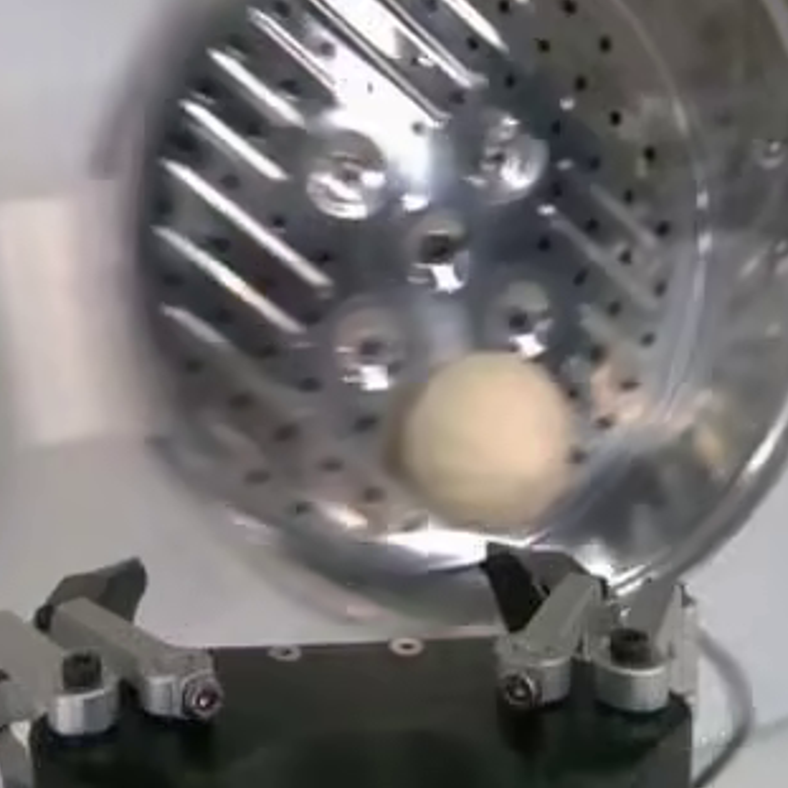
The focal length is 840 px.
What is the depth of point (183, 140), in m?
0.329
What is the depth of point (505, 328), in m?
0.383
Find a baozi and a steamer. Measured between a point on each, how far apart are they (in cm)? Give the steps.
Baozi: pixel (482, 437), depth ≈ 34.2 cm
Steamer: pixel (470, 127), depth ≈ 36.7 cm
Offset across the image ≈ 13.4 cm
Depth offset = 36.7 - 34.2 = 2.5 cm
Distance = sqrt(offset across the image^2 + depth offset^2) = sqrt(13.4^2 + 2.5^2) = 13.6 cm
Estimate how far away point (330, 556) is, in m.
0.362
